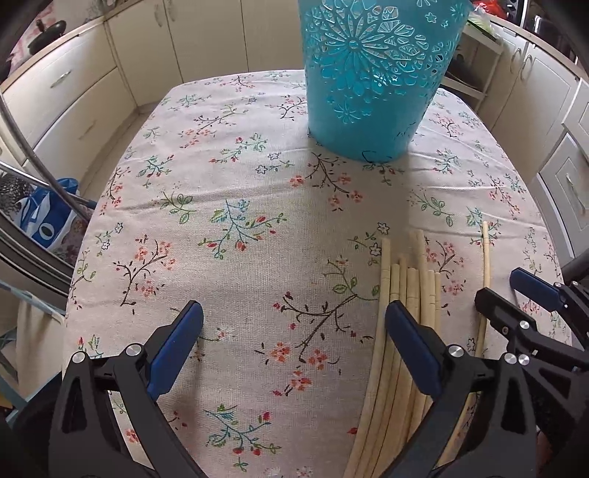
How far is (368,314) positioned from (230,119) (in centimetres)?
21.9

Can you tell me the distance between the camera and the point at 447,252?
5.41 inches

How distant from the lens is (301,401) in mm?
96

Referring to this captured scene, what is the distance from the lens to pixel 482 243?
0.458 feet

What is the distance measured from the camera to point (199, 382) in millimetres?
98

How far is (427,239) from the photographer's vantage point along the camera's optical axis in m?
0.143

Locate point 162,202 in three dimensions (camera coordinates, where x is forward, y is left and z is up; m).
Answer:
(0.156, 0.103, 0.029)

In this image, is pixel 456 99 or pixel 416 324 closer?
pixel 416 324

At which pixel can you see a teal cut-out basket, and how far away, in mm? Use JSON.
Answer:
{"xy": [371, 81], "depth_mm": 110}

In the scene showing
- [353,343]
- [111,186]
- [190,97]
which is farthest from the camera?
[190,97]

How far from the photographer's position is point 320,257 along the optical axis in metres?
0.137

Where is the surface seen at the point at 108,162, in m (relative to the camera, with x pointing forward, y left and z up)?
(0.846, 0.972, 0.405)

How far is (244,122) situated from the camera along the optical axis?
0.670 feet

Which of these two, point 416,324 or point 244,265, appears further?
point 244,265

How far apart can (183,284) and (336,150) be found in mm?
156

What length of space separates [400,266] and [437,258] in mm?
33

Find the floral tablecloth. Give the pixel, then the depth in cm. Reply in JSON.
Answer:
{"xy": [228, 228], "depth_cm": 14.6}

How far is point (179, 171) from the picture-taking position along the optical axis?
172 mm

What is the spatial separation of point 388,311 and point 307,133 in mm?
167
